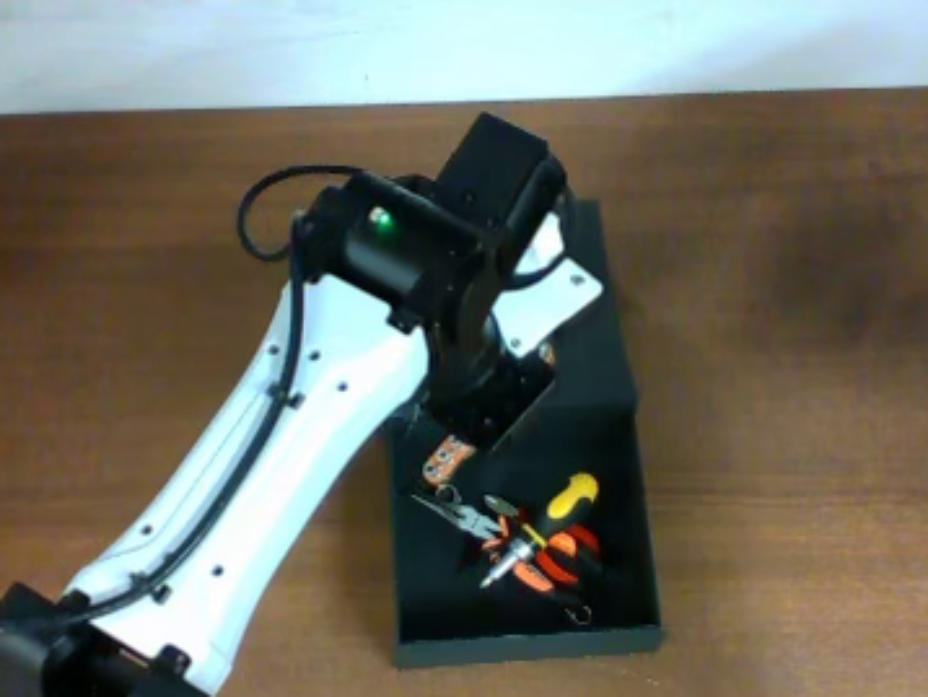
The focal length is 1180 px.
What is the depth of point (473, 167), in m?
0.58
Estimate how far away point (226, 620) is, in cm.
46.6
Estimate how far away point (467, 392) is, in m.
0.66
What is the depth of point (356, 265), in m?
0.51
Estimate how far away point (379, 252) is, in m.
0.51
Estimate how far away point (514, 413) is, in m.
0.67
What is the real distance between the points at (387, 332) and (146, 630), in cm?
15.5
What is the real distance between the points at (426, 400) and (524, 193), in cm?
14.4
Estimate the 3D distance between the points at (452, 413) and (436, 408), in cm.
1.0
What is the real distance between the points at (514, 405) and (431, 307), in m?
0.18
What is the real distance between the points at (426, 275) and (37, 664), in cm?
22.1
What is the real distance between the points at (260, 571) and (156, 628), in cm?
5.2
